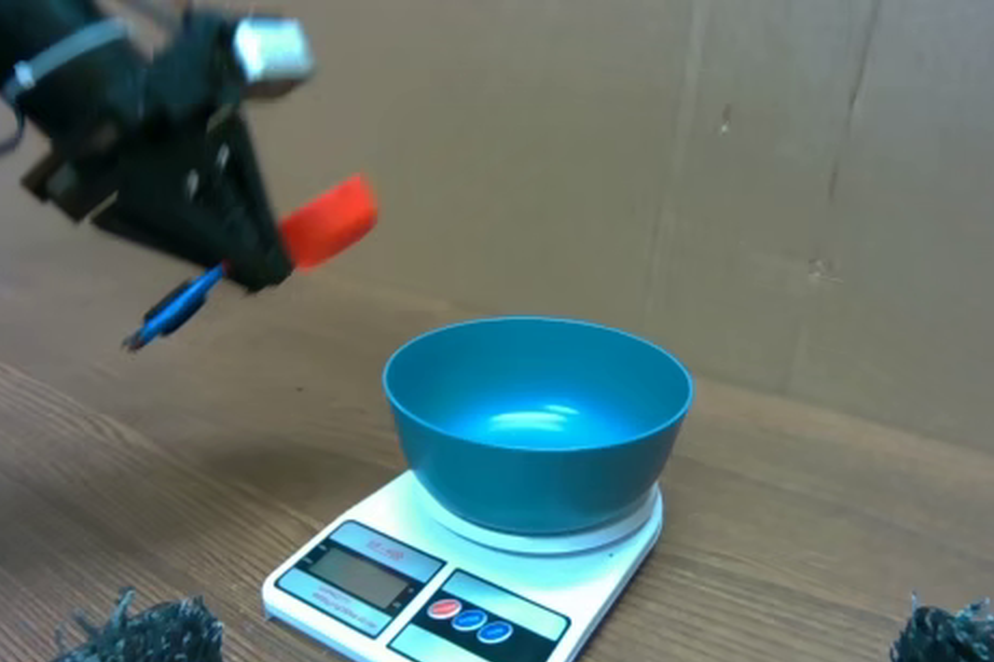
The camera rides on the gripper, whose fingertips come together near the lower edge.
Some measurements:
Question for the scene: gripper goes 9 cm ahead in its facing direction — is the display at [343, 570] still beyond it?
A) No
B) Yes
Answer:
B
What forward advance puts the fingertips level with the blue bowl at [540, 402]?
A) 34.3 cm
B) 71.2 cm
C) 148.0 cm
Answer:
A
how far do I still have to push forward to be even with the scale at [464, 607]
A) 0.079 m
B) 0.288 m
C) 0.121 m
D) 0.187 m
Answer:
D
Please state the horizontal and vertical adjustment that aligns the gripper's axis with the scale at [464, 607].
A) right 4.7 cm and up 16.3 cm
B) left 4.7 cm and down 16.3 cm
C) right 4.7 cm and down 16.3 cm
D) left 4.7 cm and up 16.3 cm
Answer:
B
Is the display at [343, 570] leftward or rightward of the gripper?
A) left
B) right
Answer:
A
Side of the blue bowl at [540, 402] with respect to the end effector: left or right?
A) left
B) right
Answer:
A
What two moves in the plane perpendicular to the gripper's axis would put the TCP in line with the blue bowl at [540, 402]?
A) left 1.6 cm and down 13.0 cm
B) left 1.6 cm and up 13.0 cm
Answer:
A
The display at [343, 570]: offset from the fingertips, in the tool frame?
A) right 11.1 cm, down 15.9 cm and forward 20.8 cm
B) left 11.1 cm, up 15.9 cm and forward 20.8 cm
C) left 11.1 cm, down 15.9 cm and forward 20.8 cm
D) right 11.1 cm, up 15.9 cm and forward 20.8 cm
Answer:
C
